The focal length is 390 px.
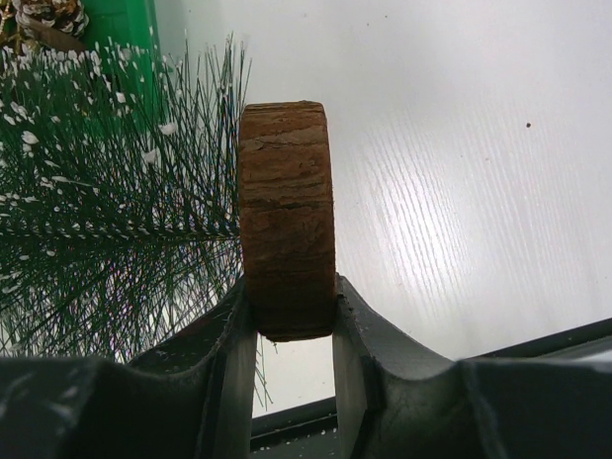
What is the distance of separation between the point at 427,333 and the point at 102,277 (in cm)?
25.6

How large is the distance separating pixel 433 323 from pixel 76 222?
271mm

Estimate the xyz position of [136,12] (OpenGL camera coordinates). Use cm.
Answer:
(-10.4, 13.4, -23.8)

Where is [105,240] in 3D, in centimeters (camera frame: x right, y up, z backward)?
(-7.8, -0.4, -15.0)

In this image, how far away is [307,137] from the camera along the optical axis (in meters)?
0.111

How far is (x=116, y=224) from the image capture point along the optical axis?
149 millimetres

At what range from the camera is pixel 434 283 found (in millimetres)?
315

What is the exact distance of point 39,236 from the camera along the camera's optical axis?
5.79 inches

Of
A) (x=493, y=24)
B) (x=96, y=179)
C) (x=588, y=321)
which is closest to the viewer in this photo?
(x=96, y=179)

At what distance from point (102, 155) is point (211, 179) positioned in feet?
0.136

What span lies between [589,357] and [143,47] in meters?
0.411

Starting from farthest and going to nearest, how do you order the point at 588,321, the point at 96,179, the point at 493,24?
the point at 588,321
the point at 493,24
the point at 96,179

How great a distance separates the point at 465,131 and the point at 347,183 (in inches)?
3.92

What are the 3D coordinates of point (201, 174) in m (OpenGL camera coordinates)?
(-0.040, 0.021, -0.147)

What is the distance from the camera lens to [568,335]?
1.043ft

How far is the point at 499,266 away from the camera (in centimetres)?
31.2

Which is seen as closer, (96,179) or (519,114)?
(96,179)

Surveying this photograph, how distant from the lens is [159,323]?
0.160 metres

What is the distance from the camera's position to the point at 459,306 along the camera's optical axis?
12.46 inches

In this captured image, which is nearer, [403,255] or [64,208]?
[64,208]

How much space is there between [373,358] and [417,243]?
25.0cm

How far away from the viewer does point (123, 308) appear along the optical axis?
0.156 meters
